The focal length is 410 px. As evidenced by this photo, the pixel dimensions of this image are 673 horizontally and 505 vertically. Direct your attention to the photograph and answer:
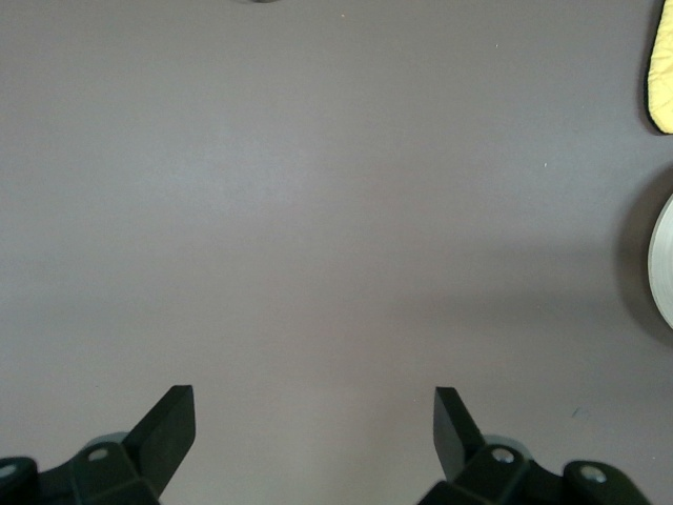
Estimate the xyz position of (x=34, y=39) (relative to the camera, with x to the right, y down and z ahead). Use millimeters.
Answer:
(-452, -322, 599)

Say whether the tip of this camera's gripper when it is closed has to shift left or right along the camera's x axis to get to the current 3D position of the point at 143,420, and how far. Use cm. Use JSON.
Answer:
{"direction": "left", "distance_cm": 5.0}

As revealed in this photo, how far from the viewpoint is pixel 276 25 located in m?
0.58

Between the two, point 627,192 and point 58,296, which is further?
point 58,296

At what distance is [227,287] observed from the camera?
62.7cm

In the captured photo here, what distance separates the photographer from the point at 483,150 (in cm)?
57.9

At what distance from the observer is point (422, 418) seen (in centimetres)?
63.4

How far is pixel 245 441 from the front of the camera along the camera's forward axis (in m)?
0.66

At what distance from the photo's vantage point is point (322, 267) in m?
0.61

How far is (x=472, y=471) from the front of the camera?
107 millimetres

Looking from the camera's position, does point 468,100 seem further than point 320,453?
No

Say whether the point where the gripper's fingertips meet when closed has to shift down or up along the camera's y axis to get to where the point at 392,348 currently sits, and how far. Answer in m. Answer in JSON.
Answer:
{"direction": "down", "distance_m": 0.078}

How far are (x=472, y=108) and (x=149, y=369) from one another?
24.97 inches

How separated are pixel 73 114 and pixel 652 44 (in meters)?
0.83

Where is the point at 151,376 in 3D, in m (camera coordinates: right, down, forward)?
(-0.303, 0.192, 0.653)

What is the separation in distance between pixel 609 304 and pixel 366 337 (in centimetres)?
36.2

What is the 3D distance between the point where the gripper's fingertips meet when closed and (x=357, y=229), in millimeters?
452

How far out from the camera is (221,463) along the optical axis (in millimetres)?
664

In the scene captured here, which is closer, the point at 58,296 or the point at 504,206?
the point at 504,206

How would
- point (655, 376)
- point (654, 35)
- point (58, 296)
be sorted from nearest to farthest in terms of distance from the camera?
point (654, 35)
point (655, 376)
point (58, 296)

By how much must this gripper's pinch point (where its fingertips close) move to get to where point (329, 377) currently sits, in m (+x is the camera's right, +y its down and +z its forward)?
(-0.006, 0.125, 0.470)

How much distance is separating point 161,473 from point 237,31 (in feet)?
1.99

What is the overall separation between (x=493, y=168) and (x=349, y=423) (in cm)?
44.4

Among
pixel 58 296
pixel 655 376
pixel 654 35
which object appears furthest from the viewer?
pixel 58 296

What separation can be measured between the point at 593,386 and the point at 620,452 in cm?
11.6

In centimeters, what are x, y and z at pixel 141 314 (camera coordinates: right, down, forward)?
(-31.4, 9.0, 64.1)

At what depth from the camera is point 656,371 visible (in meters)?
0.60
